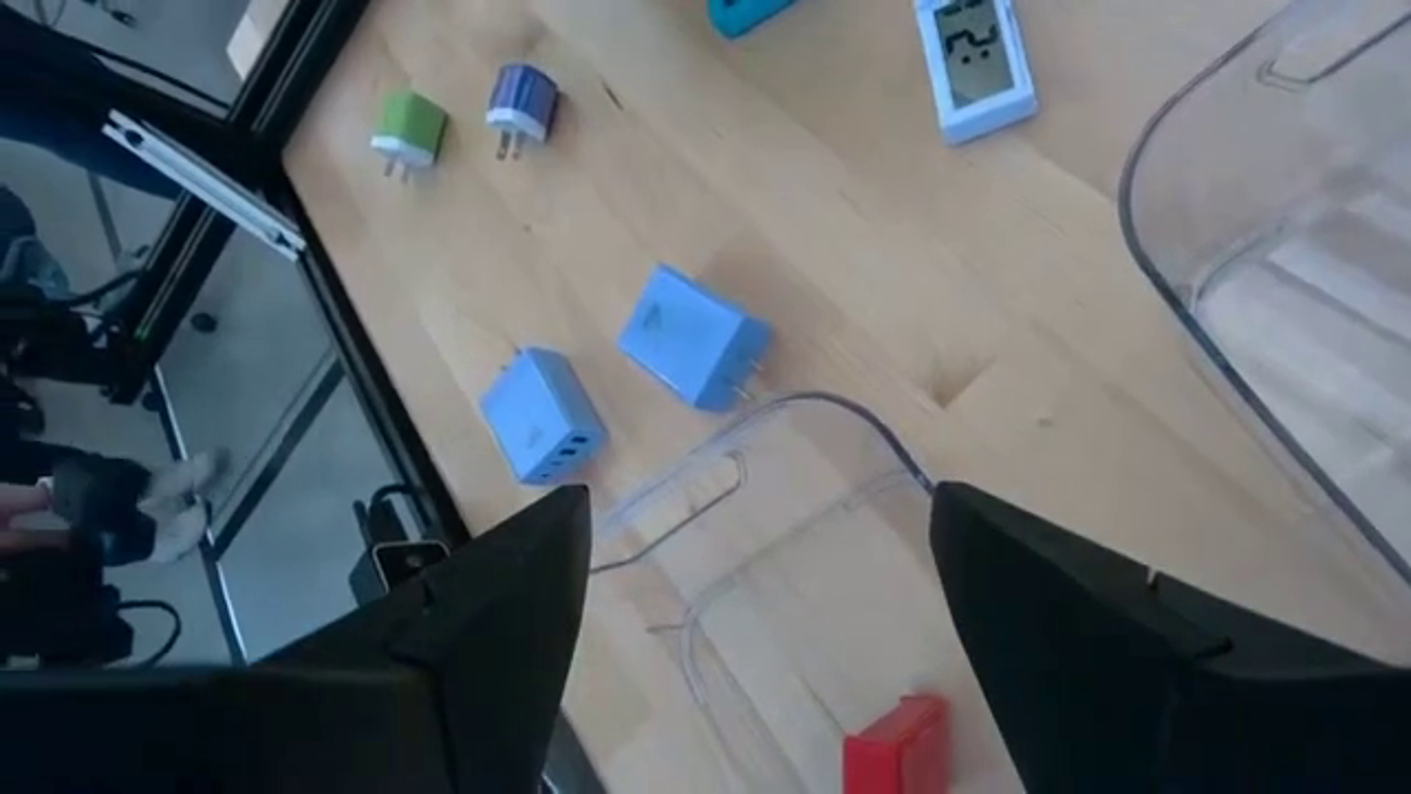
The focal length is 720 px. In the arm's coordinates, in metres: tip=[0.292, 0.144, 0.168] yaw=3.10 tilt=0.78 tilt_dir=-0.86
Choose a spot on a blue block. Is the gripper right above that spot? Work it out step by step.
Blue block: at (693, 338)
Spot straight below the gripper: (1013, 519)
Gap right in the image ≈ -0.119 m
Gap up in the image ≈ 0.077 m
Image right, in the arm's axes = (cos(yaw), sin(yaw)) = (cos(3.10), sin(3.10)) = (-0.999, 0.042)
Image up, in the arm's axes = (-sin(yaw), cos(yaw)) = (-0.042, -0.999)
Move = gap right × image right + gap up × image up = -0.119 × (-0.999, 0.042) + 0.077 × (-0.042, -0.999) = (0.116, -0.082) m
New position = tip + move = (0.292, 0.144) + (0.116, -0.082) = (0.408, 0.062) m
Length of the move = √(0.116² + (-0.082)²) = 0.142 m
Lined up (within 0.02 m)? 0.142 ≥ 0.02, so no
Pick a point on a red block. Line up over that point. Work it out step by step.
Red block: at (898, 750)
Spot straight below the gripper: (1013, 519)
Gap right in the image ≈ -0.025 m
Gap up in the image ≈ -0.068 m
Image right, in the arm's axes = (cos(yaw), sin(yaw)) = (cos(3.10), sin(3.10)) = (-0.999, 0.042)
Image up, in the arm's axes = (-sin(yaw), cos(yaw)) = (-0.042, -0.999)
Move = gap right × image right + gap up × image up = -0.025 × (-0.999, 0.042) + (-0.068) × (-0.042, -0.999) = (0.028, 0.067) m
New position = tip + move = (0.292, 0.144) + (0.028, 0.067) = (0.320, 0.211) m
Length of the move = √(0.028² + 0.067²) = 0.073 m
Already lined up (within 0.02 m)? 0.073 ≥ 0.02, so no
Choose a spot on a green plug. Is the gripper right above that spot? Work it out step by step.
Green plug: at (413, 117)
Spot straight below the gripper: (1013, 519)
Gap right in the image ≈ -0.337 m
Gap up in the image ≈ 0.253 m
Image right, in the arm's axes = (cos(yaw), sin(yaw)) = (cos(3.10), sin(3.10)) = (-0.999, 0.042)
Image up, in the arm's axes = (-sin(yaw), cos(yaw)) = (-0.042, -0.999)
Move = gap right × image right + gap up × image up = -0.337 × (-0.999, 0.042) + 0.253 × (-0.042, -0.999) = (0.326, -0.267) m
New position = tip + move = (0.292, 0.144) + (0.326, -0.267) = (0.618, -0.123) m
Length of the move = √(0.326² + (-0.267)²) = 0.421 m
Lined up (within 0.02 m)? 0.421 ≥ 0.02, so no
